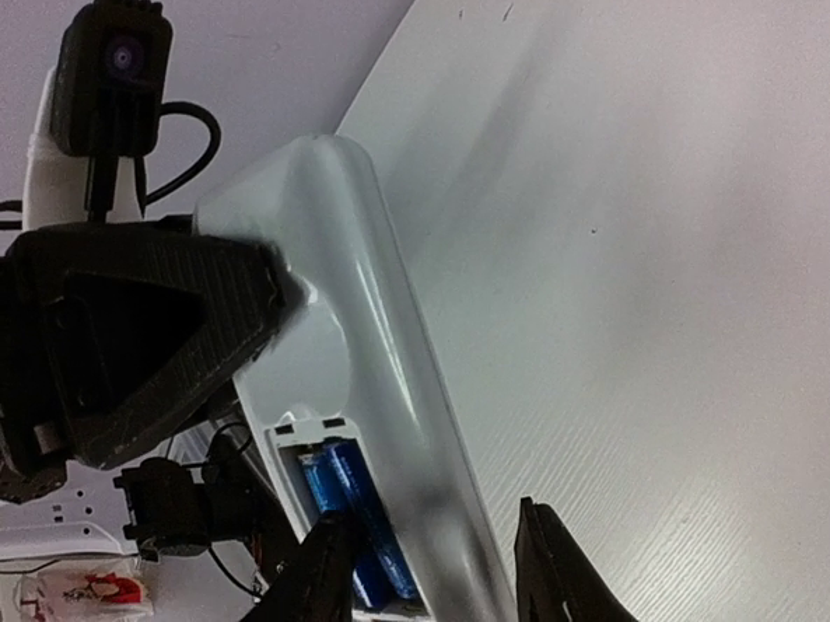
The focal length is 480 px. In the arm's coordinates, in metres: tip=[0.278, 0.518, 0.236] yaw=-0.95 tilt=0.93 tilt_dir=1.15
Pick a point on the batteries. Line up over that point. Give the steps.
Batteries: pixel (374, 519)
Spot straight below the gripper: (434, 532)
Offset right in the picture ≈ -0.007 m
Offset up in the picture ≈ 0.004 m
Picture right, in the arm's axes = (cos(yaw), sin(yaw)) = (cos(-0.95), sin(-0.95)) = (0.582, -0.813)
Picture up, in the arm's axes = (-sin(yaw), cos(yaw)) = (0.813, 0.582)
Move = offset right * picture right + offset up * picture up = -0.007 * (0.582, -0.813) + 0.004 * (0.813, 0.582) = (-0.001, 0.008) m
Target = tip + move = (0.278, 0.518) + (-0.001, 0.008) = (0.277, 0.526) m
Distance to move = sqrt((-0.001)^2 + 0.008^2) = 0.008 m
Lined up already (within 0.02 m)? 0.008 < 0.02, so yes
